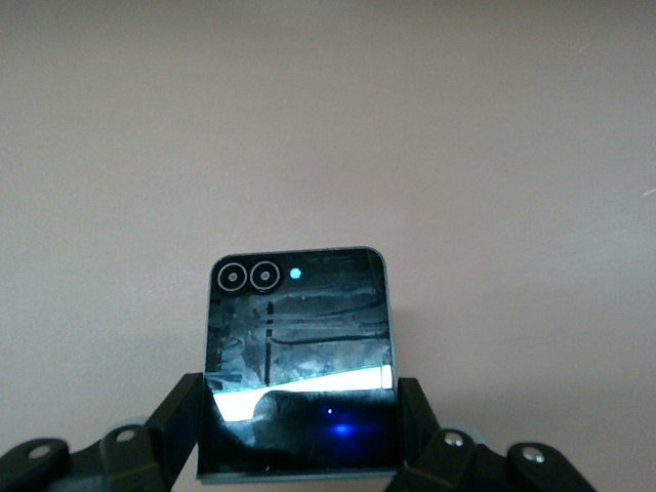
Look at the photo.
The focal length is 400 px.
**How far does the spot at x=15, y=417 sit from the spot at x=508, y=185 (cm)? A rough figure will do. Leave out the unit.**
38

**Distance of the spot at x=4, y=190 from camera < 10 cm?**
No

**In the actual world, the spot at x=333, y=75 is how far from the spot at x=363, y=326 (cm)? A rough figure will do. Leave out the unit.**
24

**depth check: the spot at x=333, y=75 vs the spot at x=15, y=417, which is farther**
spot at x=333, y=75

